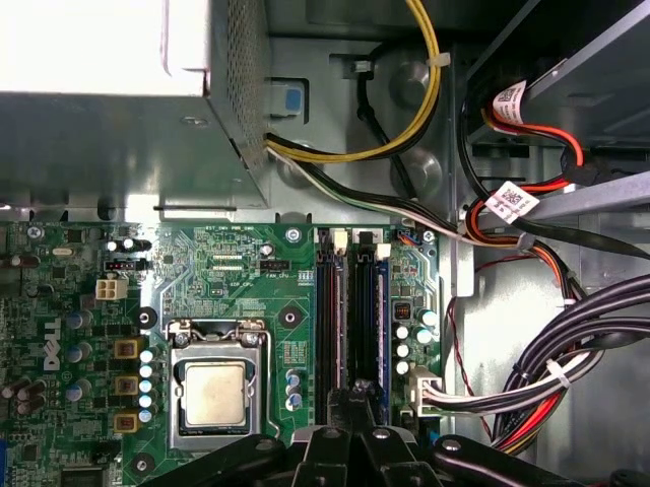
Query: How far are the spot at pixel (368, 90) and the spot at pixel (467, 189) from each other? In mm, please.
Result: 80 mm
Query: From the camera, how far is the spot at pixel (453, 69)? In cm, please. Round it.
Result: 23 cm
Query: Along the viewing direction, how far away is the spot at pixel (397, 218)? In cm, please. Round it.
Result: 22 cm
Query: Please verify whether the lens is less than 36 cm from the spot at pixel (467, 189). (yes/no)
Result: Yes
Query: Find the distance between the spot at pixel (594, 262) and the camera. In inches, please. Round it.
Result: 7 in
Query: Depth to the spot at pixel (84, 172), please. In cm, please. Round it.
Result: 14 cm
